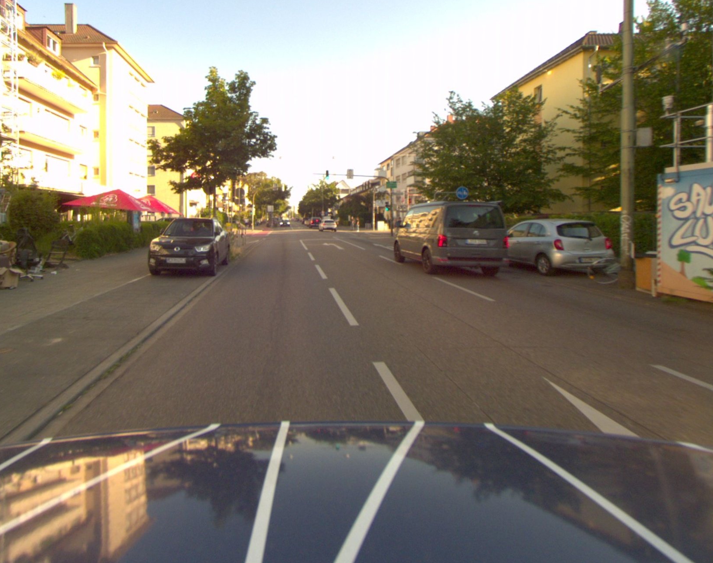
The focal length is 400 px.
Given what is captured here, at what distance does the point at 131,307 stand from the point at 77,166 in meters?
23.5

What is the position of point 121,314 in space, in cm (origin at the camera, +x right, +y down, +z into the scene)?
(-425, 61, 640)

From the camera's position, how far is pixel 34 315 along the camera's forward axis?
594cm

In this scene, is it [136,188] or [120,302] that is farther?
[136,188]

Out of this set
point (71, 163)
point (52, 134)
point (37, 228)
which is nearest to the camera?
point (37, 228)

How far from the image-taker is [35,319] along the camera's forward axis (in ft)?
18.8

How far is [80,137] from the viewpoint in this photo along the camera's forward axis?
21.4 metres

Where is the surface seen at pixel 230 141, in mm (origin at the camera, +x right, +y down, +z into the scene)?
(-4394, -4550, 11983)

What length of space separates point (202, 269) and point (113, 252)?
7.63 meters

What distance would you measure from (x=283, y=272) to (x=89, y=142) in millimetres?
23438

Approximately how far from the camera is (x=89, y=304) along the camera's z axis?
694 cm

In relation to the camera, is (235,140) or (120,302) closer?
(120,302)

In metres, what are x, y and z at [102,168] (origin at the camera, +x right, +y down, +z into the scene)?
(-19.17, -8.08, 25.21)

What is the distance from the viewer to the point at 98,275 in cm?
1011

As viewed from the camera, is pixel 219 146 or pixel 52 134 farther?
pixel 52 134

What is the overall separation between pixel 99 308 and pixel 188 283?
121 inches

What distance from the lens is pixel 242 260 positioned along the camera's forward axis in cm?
1539

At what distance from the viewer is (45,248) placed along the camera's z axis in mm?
11941

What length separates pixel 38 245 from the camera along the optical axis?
11745 millimetres

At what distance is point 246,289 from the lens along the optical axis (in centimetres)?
923

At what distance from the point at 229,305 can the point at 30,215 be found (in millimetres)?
9895

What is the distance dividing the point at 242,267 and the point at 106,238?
560 cm

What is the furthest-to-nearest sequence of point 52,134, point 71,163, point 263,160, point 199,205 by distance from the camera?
point 199,205 > point 71,163 > point 52,134 > point 263,160
